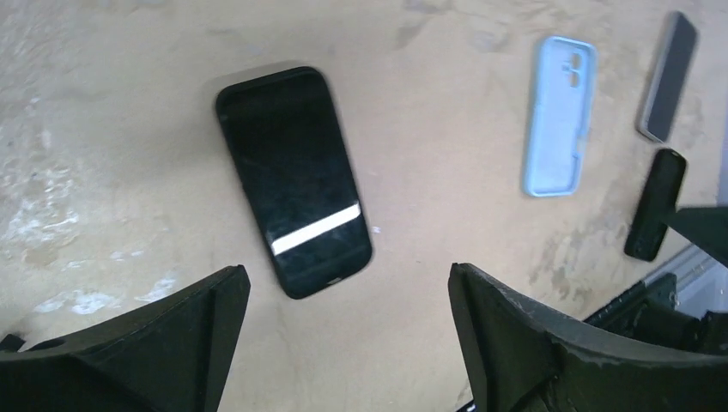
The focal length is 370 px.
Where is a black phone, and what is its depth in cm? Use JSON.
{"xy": [663, 184], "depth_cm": 48.9}
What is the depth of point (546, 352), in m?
0.072
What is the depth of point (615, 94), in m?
0.417
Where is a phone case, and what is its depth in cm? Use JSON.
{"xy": [567, 56], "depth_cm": 36.3}
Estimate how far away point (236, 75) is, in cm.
22.6
